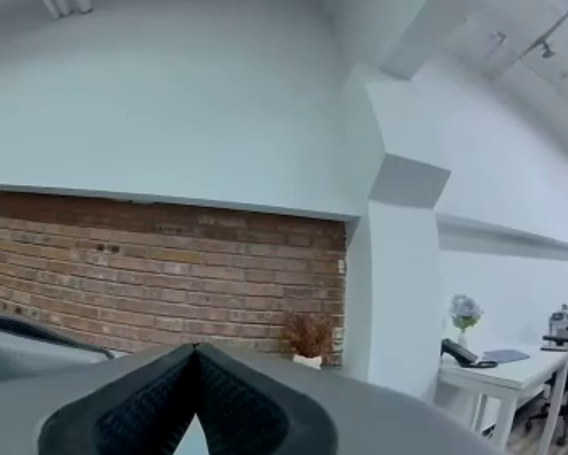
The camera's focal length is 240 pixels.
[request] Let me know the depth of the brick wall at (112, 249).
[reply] around 871 millimeters
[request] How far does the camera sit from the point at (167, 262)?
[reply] around 946 millimeters
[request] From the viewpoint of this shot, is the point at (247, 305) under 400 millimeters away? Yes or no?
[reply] no
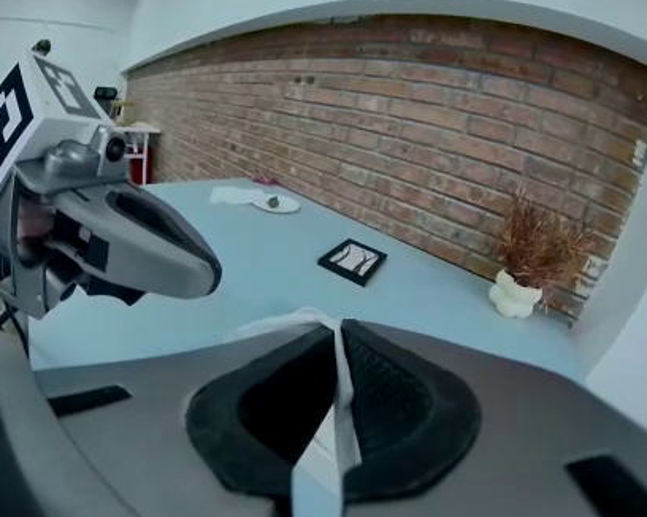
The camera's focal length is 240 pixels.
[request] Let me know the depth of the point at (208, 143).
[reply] around 1284 millimeters
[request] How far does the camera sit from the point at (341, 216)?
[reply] around 804 millimeters
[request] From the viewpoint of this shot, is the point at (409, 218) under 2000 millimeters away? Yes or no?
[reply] yes
